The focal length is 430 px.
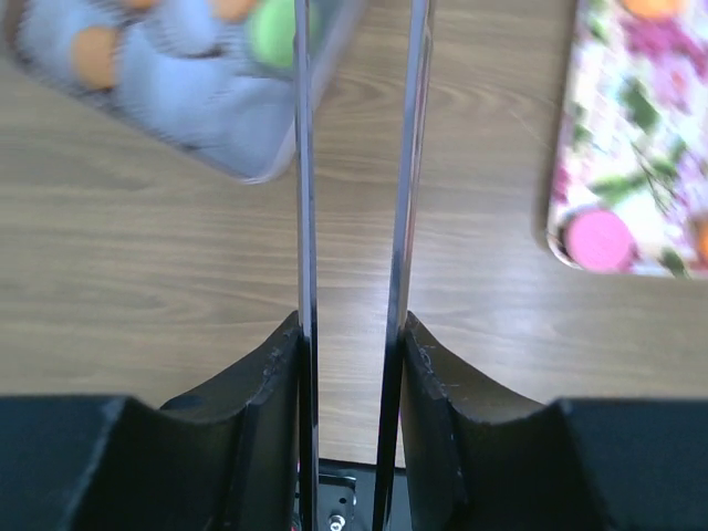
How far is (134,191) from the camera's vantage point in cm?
32.5

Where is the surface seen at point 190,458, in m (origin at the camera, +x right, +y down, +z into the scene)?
(-0.019, 0.022, 0.049)

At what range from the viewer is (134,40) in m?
0.27

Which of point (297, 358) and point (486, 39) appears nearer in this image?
point (297, 358)

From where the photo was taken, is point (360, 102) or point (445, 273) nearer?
point (360, 102)

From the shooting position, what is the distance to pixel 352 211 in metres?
0.32

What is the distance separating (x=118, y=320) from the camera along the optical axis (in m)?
0.35

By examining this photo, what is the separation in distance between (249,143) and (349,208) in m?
0.08

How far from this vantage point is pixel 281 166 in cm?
27.9

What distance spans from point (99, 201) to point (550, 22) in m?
0.35

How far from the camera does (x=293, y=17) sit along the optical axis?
0.876ft

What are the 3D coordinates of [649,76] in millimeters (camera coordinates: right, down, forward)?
(198, -130, 289)

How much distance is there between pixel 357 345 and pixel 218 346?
0.11m

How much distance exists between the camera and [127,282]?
34.1 cm

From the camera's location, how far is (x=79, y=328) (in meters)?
0.35

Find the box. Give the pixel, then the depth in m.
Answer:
(238, 155), 0.306 m

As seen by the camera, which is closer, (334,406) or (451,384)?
(451,384)

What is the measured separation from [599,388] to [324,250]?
248mm
